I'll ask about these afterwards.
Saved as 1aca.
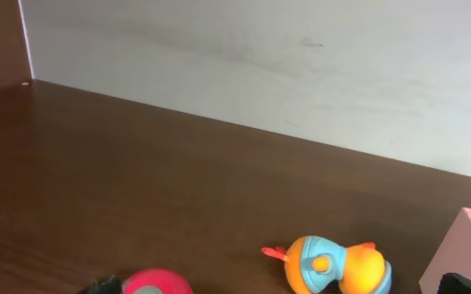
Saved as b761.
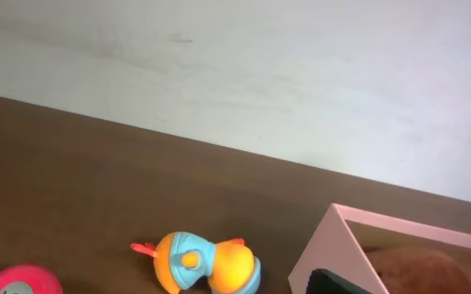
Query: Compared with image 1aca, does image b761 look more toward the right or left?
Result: right
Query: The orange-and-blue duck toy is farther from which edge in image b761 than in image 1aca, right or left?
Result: right
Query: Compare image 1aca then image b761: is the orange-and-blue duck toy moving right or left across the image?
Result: left
